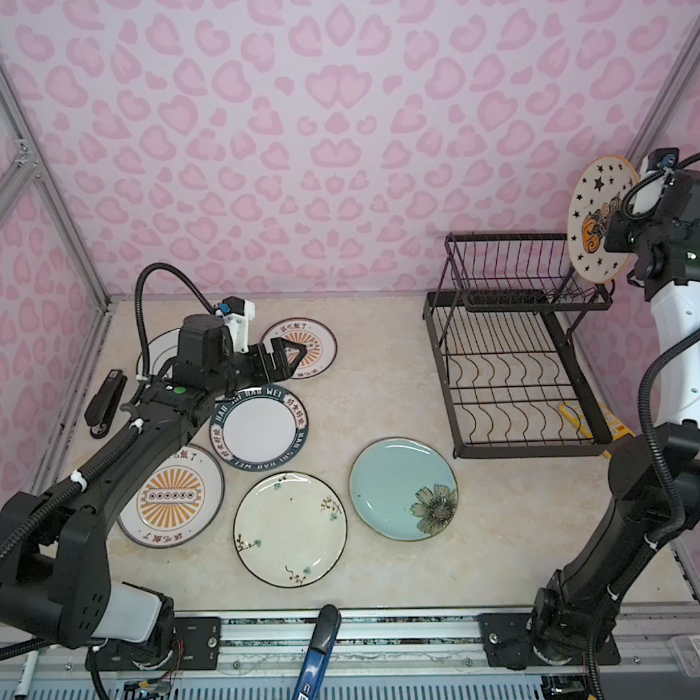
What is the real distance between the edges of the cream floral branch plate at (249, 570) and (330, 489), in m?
0.195
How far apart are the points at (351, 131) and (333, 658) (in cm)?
91.8
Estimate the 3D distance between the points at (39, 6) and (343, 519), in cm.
99.2
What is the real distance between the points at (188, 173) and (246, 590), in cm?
80.5
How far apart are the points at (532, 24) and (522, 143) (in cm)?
21.3
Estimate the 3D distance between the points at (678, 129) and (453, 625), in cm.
95.2
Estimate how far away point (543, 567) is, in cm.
82.4
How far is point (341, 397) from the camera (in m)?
1.041
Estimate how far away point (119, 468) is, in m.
0.502
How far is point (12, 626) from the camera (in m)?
0.436
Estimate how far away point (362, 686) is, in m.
0.714
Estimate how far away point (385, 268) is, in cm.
120.1
